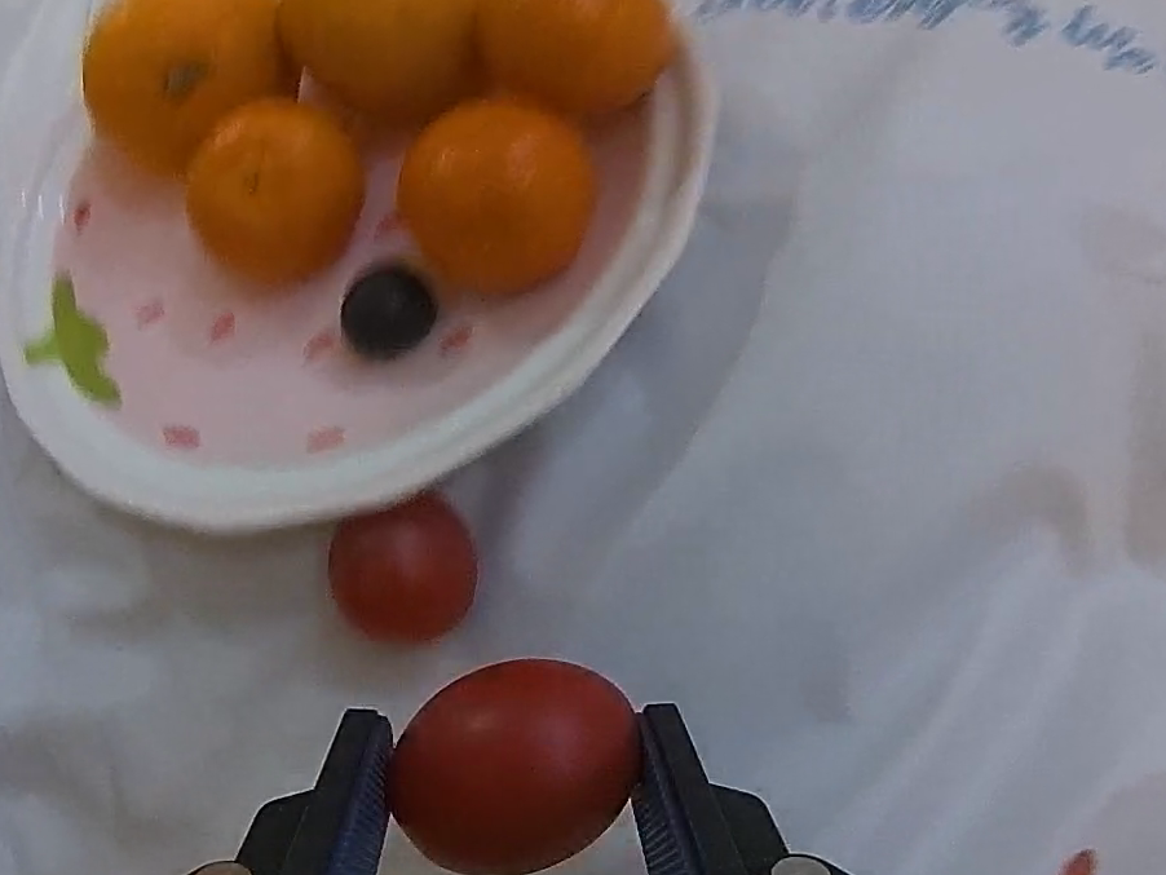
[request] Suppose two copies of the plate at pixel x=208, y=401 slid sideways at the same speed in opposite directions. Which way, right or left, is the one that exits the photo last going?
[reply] Right.
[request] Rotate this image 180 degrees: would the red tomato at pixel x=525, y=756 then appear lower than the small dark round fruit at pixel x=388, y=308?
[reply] No.
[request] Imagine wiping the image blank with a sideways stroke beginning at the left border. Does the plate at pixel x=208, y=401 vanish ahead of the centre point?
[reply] Yes.
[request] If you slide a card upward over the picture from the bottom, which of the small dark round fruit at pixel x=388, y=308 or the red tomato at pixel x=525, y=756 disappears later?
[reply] The small dark round fruit.
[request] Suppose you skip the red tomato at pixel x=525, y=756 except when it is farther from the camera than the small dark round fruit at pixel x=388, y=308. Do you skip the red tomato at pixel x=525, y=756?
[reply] Yes.
